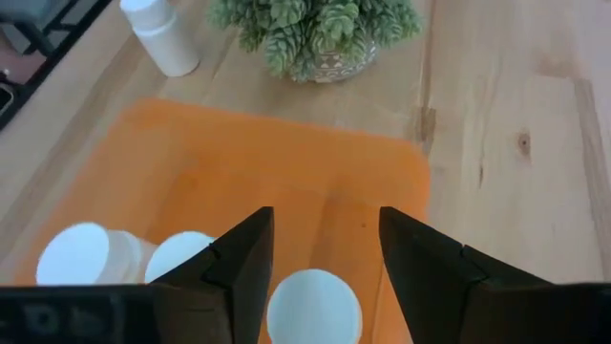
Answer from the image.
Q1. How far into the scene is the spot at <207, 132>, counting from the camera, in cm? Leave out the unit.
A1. 22.6

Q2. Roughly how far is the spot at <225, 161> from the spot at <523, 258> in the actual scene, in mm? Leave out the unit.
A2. 209

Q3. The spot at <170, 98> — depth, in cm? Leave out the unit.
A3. 28.7

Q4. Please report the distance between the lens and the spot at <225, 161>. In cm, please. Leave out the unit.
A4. 24.0

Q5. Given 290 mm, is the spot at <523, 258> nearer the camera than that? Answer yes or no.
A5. yes

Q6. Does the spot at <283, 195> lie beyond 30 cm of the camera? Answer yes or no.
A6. no

